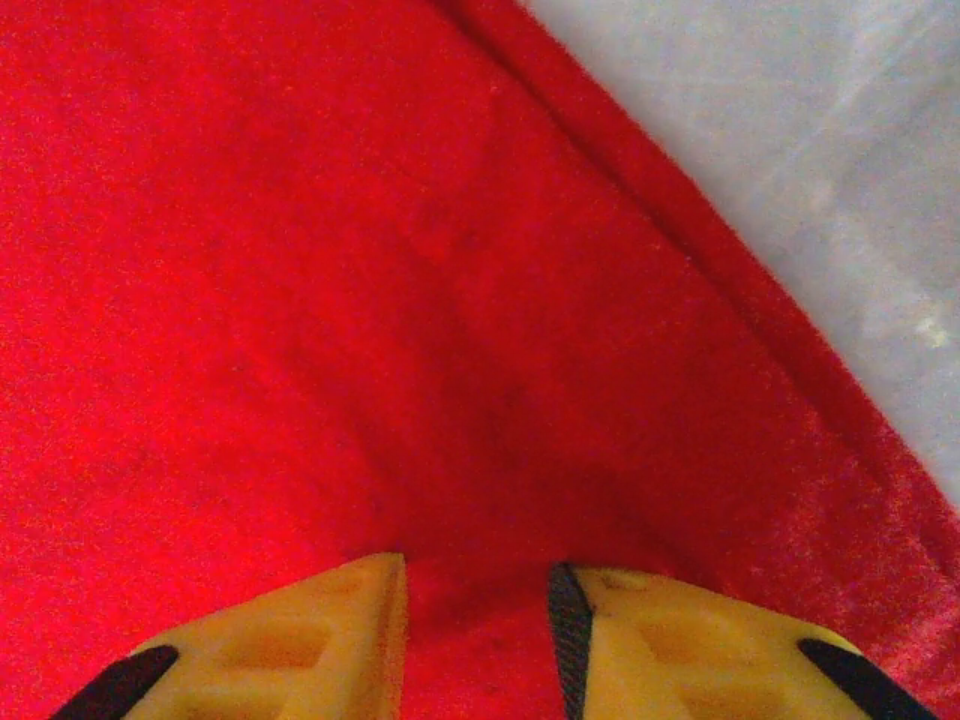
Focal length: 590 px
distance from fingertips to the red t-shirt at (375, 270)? 51 mm in a straight line.
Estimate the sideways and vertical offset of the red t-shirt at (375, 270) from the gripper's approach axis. It's 15 mm left and 49 mm up in the gripper's frame.
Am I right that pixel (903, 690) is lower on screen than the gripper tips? Yes.
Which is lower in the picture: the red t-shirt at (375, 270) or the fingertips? The fingertips are lower in the picture.
